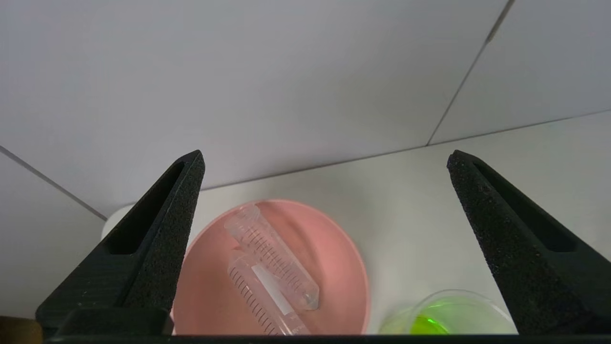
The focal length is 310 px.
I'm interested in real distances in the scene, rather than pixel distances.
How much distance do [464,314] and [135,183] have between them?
1.041 ft

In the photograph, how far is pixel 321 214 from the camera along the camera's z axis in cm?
25.8

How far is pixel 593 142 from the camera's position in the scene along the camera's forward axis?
387 millimetres

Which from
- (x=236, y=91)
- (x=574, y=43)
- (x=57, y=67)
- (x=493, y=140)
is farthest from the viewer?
(x=493, y=140)

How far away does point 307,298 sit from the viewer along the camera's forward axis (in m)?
0.291

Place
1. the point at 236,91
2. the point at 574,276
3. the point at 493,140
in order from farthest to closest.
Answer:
1. the point at 493,140
2. the point at 236,91
3. the point at 574,276

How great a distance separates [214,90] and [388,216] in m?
0.226

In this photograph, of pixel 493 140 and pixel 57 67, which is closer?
pixel 57 67

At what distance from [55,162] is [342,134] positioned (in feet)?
0.856

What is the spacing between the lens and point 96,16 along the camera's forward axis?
168 mm

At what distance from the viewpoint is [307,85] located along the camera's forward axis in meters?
0.253

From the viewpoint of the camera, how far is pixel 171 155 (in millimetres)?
288

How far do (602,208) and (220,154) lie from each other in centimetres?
42.3

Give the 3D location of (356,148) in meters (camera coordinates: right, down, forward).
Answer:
(0.063, -0.024, 0.358)

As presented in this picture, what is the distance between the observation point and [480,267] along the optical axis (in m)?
0.314

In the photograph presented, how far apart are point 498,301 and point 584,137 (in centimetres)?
25.7

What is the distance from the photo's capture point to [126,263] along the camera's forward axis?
2.76 inches

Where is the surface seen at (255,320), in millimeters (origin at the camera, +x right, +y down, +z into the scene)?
(-43, 139, 284)

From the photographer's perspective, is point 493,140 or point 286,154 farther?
point 493,140

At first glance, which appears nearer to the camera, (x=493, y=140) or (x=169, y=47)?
(x=169, y=47)

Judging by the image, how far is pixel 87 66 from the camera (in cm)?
19.1

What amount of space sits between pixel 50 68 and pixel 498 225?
0.245 metres

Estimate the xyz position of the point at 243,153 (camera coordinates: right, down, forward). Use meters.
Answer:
(-0.060, -0.016, 0.314)
